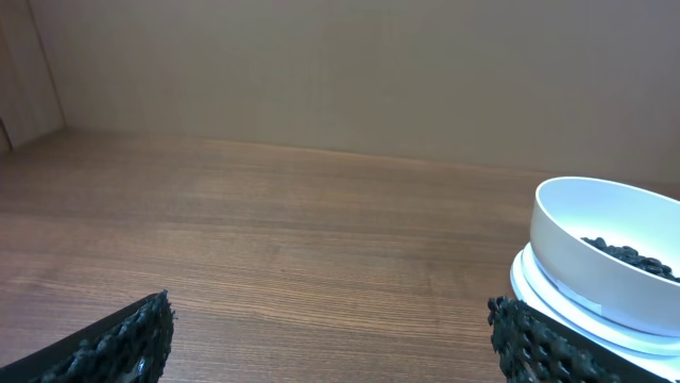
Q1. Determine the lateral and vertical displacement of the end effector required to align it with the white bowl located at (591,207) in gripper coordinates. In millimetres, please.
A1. right: 263, down: 101

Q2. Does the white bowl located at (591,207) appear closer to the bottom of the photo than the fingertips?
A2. no

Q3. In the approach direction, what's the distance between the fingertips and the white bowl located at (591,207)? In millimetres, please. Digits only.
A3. 246

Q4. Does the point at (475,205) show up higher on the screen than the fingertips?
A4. yes

